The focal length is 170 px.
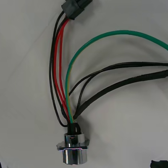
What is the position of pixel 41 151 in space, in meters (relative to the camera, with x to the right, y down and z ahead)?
(-0.057, 0.089, 0.212)

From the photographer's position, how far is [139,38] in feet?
0.45

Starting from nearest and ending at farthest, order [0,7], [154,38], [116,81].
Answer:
[154,38] < [116,81] < [0,7]

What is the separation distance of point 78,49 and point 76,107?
0.06m

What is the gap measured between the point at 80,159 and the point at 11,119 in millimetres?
111

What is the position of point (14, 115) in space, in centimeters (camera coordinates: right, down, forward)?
(-9.2, 4.2, 21.4)

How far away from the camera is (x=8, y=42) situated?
0.19 meters

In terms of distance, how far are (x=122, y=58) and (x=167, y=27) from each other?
0.04 m

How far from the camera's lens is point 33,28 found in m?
0.17

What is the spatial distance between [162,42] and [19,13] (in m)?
0.14

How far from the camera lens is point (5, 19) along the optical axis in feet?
0.59

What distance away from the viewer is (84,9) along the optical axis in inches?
5.80

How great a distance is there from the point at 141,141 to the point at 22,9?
17.7 centimetres

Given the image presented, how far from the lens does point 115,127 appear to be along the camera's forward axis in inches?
6.44

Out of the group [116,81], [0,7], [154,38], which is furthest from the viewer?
[0,7]

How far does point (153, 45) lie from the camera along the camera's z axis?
13.5cm

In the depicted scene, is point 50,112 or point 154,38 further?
point 50,112

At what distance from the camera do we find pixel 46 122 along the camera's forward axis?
19.7 cm

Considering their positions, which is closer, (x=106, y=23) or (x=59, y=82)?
(x=106, y=23)

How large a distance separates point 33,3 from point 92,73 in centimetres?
8.9

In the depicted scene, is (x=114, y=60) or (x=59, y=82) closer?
(x=114, y=60)

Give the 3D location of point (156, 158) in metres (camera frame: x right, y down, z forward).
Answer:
(0.069, 0.071, 0.155)

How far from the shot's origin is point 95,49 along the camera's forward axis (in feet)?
0.50
